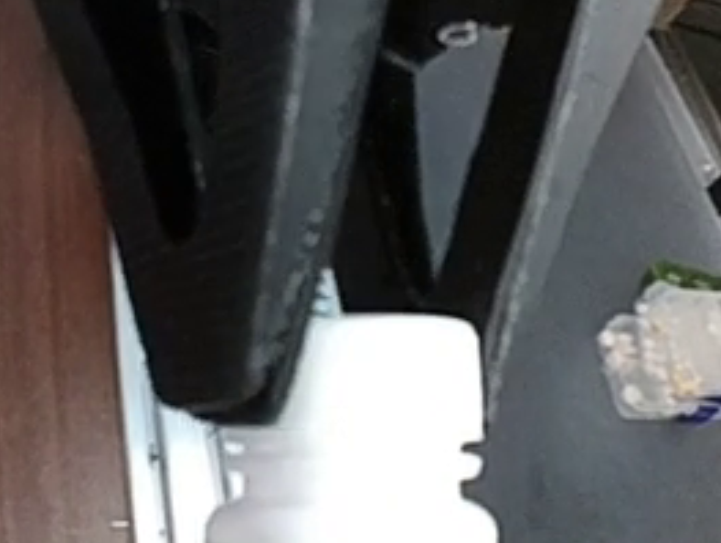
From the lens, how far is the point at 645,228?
0.68 meters

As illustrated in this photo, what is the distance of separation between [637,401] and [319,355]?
0.52 meters

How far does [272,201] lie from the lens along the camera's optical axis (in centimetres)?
7.7

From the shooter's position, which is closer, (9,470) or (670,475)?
(9,470)

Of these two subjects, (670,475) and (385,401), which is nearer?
(385,401)

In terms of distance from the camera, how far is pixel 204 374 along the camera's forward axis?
0.08 m

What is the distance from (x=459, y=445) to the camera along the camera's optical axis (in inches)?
3.35

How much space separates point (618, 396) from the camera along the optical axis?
22.20 inches

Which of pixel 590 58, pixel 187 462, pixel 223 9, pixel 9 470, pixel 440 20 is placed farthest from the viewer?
pixel 187 462

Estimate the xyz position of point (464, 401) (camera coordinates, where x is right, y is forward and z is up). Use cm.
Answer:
(1.0, 8.6, -1.2)

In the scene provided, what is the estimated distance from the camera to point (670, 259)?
675 mm

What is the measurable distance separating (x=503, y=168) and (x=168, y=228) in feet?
0.12

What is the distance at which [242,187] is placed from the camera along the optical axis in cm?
7.8

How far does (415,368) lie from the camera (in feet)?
0.27

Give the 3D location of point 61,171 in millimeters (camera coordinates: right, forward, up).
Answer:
(-162, 480, 53)

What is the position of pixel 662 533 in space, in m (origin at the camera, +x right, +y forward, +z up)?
(0.180, 0.520, -0.158)

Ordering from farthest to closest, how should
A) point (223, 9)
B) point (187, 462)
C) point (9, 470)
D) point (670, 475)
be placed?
point (670, 475)
point (187, 462)
point (9, 470)
point (223, 9)

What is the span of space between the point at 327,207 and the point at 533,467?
1.484 ft

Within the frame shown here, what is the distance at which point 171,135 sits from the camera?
0.316 feet

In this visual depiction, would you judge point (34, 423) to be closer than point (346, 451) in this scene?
No

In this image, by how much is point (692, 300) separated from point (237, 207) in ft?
1.73

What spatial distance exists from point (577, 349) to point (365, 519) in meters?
0.52
